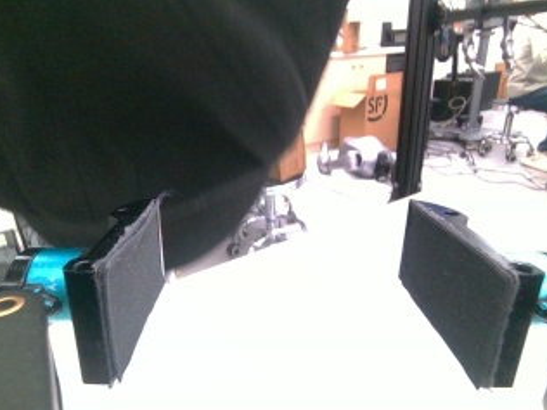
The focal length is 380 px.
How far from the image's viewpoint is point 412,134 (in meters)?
1.542

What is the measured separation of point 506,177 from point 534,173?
197mm

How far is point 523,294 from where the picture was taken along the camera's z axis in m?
0.070

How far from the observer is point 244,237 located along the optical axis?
1.790 m

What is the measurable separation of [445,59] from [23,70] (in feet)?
13.305

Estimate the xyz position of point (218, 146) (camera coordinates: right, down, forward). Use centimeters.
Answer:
(-2.4, -2.5, 16.0)

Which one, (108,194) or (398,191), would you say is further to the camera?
(398,191)

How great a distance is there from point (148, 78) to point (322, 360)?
0.323 m

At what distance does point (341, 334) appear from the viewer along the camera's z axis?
0.404 m

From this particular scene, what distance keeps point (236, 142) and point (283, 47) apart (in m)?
0.043

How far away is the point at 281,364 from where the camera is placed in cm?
36.9

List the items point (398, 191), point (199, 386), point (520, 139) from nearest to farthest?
point (199, 386), point (398, 191), point (520, 139)

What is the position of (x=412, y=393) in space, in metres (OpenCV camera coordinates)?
(0.121, 0.165, 0.336)

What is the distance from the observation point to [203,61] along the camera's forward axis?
13.7cm

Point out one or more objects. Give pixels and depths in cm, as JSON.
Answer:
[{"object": "hat", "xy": [94, 94], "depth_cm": 13.2}]

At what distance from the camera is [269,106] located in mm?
159

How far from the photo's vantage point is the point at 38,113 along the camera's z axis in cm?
13.1
